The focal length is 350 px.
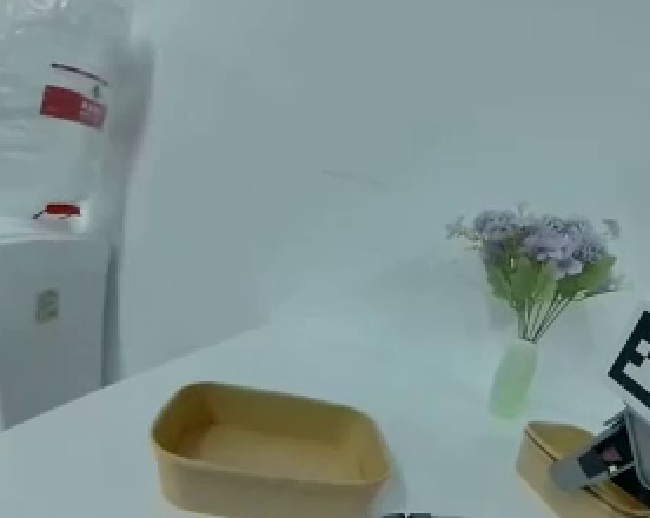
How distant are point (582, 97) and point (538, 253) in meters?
0.380

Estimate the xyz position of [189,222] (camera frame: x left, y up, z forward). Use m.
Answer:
(0.286, 0.082, 0.774)

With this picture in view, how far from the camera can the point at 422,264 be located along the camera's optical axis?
629 millimetres

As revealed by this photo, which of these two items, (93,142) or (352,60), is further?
(93,142)

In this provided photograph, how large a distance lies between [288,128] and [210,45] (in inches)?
11.54

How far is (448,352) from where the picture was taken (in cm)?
61.0

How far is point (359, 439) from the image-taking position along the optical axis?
0.289 metres

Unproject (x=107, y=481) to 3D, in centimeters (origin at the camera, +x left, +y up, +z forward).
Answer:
(16.2, -14.5, 20.9)

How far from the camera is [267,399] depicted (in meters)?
0.304

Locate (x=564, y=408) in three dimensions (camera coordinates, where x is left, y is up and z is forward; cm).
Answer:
(-45.2, -27.1, 53.6)

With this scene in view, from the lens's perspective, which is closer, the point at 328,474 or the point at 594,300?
the point at 328,474

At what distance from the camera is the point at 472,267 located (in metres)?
0.602

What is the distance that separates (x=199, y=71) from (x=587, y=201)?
82.8cm

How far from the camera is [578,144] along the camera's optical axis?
553 millimetres

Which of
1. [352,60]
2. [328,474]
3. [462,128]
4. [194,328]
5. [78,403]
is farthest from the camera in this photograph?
[194,328]

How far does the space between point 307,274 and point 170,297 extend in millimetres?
326

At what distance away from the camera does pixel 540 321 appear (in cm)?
45.9

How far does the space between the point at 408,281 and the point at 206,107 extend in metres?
0.560

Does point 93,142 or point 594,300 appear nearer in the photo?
point 594,300

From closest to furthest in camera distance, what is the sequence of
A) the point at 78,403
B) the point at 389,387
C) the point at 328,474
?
the point at 328,474 → the point at 78,403 → the point at 389,387

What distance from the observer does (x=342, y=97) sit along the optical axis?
0.681m

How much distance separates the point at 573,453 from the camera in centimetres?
21.0

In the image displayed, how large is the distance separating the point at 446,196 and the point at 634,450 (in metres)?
0.525
